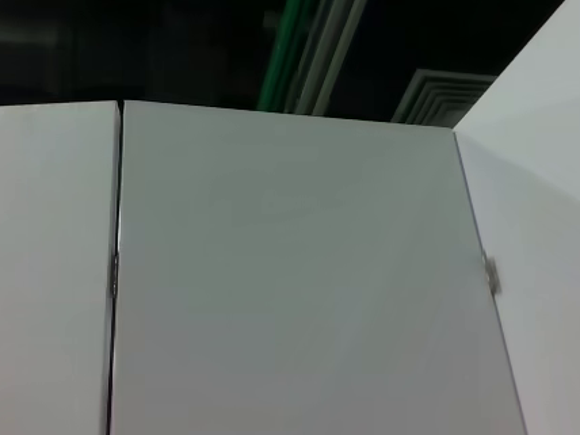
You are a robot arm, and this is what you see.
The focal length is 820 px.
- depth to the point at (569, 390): 76.7cm
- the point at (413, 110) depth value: 328.7cm
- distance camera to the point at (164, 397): 75.4cm
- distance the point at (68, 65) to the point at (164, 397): 252.7cm
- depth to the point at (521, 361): 84.0cm
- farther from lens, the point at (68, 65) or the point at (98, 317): the point at (68, 65)
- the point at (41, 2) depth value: 285.0cm
